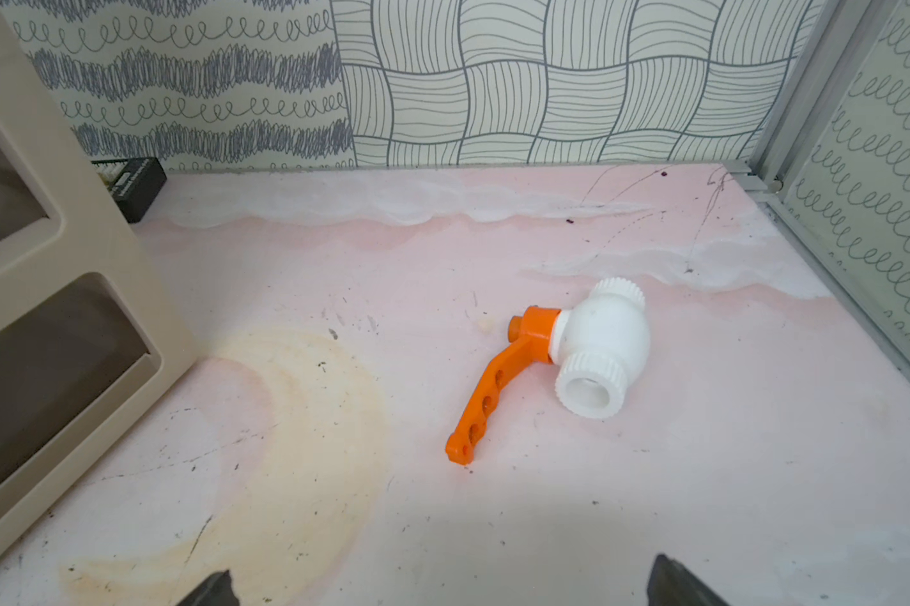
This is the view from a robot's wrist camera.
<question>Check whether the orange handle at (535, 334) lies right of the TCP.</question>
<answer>yes</answer>
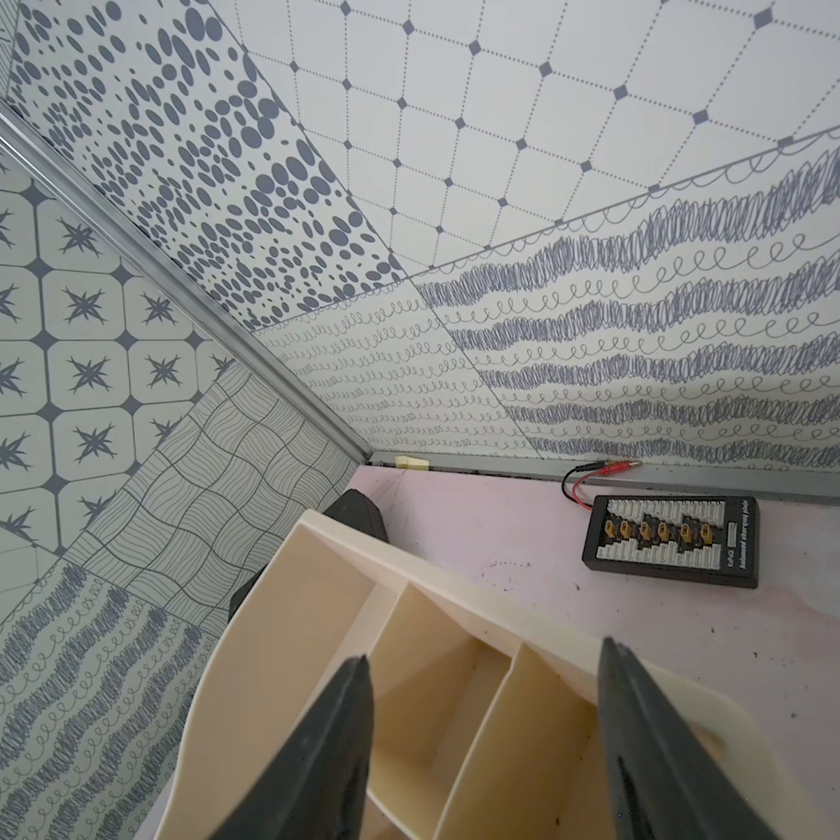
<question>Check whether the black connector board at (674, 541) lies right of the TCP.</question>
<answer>yes</answer>
